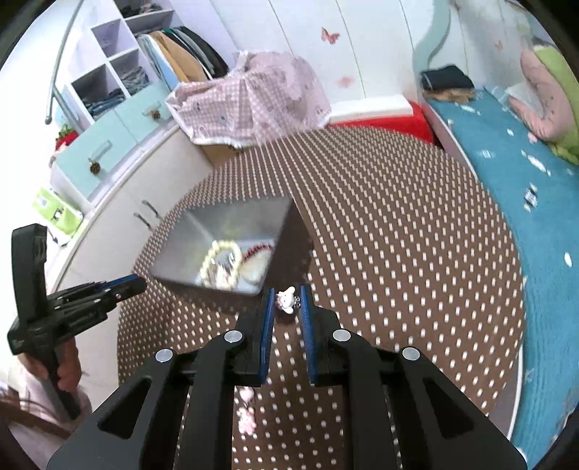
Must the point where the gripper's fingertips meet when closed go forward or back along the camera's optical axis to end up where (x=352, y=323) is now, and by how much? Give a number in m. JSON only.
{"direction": "forward", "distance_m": 0.042}

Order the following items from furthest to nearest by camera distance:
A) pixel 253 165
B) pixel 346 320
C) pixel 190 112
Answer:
pixel 190 112 → pixel 253 165 → pixel 346 320

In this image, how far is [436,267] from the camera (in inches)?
6.57

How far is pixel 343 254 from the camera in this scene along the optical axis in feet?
0.71

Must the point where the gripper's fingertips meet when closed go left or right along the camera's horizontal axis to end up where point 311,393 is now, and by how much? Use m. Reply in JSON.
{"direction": "right", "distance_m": 0.019}

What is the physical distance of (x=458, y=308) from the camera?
137mm

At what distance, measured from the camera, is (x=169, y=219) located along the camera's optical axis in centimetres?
41.3

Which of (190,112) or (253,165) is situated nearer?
(253,165)

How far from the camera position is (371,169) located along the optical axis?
10.97 inches

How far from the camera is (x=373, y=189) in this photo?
0.830ft

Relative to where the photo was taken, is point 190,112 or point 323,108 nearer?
point 190,112

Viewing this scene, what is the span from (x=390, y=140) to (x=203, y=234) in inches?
12.40

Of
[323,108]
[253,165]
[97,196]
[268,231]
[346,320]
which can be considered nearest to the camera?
[346,320]

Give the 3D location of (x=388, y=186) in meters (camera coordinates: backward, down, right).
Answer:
(-0.249, -0.067, 0.126)

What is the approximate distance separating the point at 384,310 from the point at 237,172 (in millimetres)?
359

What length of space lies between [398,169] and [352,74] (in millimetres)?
1391

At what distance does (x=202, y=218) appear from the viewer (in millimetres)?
260

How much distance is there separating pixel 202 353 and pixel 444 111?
133.6 centimetres

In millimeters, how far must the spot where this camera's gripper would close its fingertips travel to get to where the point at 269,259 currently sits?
38

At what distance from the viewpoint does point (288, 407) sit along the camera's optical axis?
0.14m

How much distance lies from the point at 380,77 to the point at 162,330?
1.68 metres

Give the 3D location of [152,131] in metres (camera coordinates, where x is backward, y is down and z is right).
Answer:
(-0.903, -0.566, -0.685)

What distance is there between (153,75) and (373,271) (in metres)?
1.44

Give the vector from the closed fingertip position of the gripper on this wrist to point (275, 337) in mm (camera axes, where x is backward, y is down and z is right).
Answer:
(-60, 50, -9)

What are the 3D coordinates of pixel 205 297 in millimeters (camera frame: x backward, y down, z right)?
(-192, 52, -73)

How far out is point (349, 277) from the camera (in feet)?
0.65

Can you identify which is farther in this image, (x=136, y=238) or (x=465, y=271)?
(x=136, y=238)
